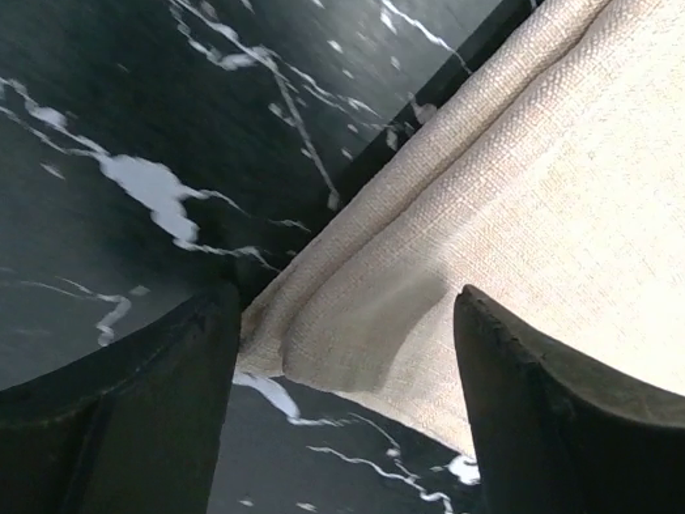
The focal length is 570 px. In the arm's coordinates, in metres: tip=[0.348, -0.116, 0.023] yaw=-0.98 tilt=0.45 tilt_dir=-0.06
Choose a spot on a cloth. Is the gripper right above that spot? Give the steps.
Cloth: pixel (654, 179)
Going straight down, the gripper lands at: (344, 290)
Gap right in the image ≈ 0.095 m
Gap up in the image ≈ 0.019 m
Image right, in the arm's axes = (cos(yaw), sin(yaw)) = (cos(-0.98), sin(-0.98)) = (0.557, -0.830)
Image up, in the arm's axes = (-sin(yaw), cos(yaw)) = (0.830, 0.557)
Move = gap right × image right + gap up × image up = 0.095 × (0.557, -0.830) + 0.019 × (0.830, 0.557) = (0.069, -0.068) m
Target = tip + move = (0.348, -0.116) + (0.069, -0.068) = (0.417, -0.184) m
Length of the move = √(0.069² + (-0.068)²) = 0.097 m
Lined up (within 0.02 m)? 0.097 ≥ 0.02, so no
